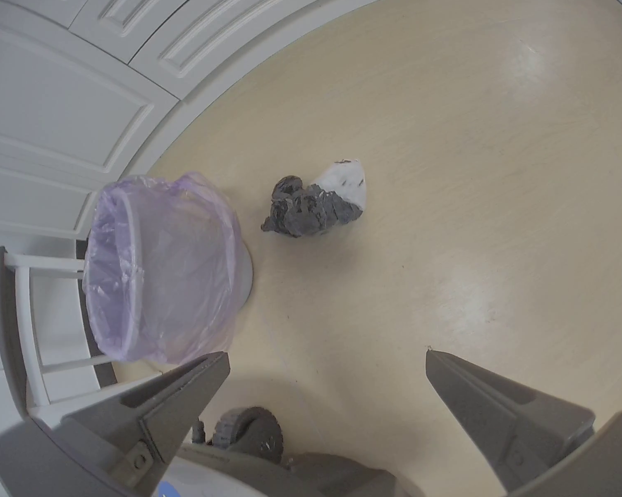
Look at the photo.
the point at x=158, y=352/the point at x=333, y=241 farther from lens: The point at x=333, y=241.
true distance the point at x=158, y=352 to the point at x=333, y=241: 300 millimetres.
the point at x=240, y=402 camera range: 405 millimetres.
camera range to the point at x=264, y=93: 460 millimetres.
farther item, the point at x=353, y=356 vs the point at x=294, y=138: The point at x=294, y=138.
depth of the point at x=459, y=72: 288 millimetres.
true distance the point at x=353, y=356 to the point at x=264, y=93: 609 millimetres.
